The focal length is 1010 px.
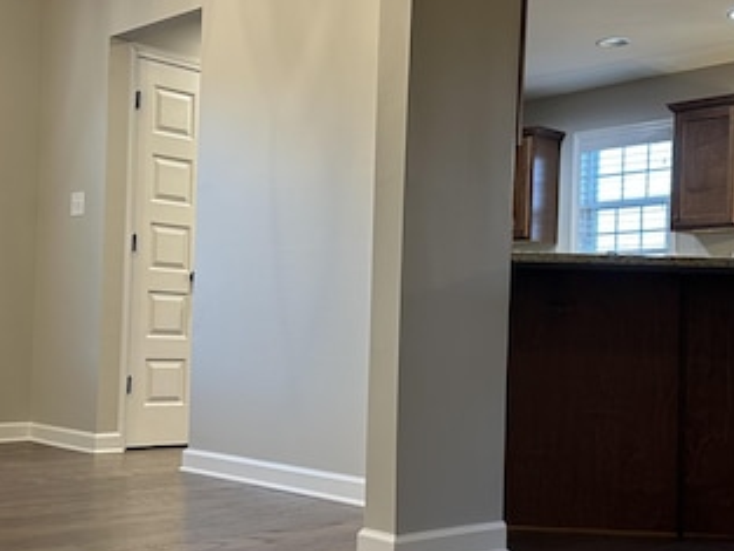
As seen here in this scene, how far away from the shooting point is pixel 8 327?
17.8ft

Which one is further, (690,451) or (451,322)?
(690,451)

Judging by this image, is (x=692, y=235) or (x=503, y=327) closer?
(x=503, y=327)

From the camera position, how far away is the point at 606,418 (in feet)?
11.1

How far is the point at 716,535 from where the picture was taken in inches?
131

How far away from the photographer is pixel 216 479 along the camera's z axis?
13.6 ft

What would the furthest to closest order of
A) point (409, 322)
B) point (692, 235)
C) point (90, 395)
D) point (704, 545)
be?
1. point (692, 235)
2. point (90, 395)
3. point (704, 545)
4. point (409, 322)

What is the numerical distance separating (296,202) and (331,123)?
1.15ft

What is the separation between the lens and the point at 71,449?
5065 mm

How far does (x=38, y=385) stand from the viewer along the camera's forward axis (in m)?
5.44

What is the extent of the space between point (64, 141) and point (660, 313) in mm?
3385

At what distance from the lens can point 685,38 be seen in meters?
5.99

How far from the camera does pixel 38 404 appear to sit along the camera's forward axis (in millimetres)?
5424

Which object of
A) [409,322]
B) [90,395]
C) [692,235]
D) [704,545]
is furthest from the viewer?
[692,235]

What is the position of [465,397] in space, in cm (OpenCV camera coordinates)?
(27, 34, 277)

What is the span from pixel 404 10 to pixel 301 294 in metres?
1.54

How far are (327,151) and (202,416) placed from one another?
4.29 feet

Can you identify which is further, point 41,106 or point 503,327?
point 41,106

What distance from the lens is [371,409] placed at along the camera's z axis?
2.68 m

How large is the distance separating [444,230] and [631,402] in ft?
3.56

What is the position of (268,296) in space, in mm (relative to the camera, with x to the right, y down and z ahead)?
(-404, 88, 4119)

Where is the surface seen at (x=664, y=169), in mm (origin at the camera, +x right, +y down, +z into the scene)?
(1963, -692, 6724)

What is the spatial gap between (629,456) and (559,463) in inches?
9.3
